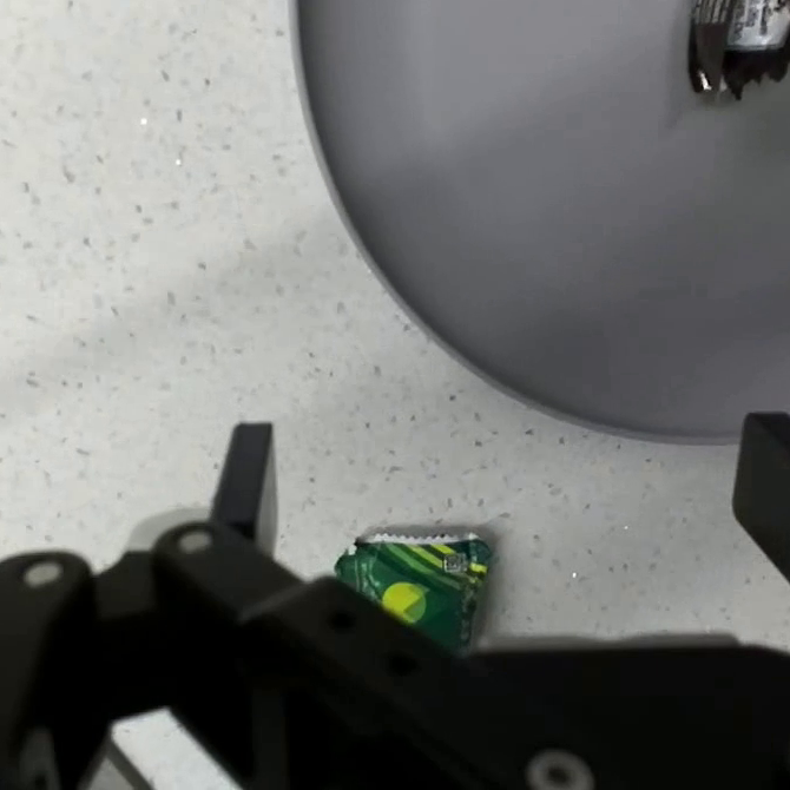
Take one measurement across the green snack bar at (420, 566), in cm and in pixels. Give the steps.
Physical span ≈ 4.2 cm
Edge pixels: (368, 536), (479, 601)
Span in the image = sqrt((479 - 368)^2 + (601 - 536)^2) = 129 px
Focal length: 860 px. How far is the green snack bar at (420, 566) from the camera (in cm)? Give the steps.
Distance = focal length * physical span / span in the image = 860 * 4.2 / 129 = 28.0 cm
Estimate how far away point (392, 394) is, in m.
0.282
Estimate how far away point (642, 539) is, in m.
0.307
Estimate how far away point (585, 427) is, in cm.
27.0
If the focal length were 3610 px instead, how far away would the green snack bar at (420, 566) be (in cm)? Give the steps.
Distance = focal length * physical span / span in the image = 3610 * 4.2 / 129 = 117.5 cm
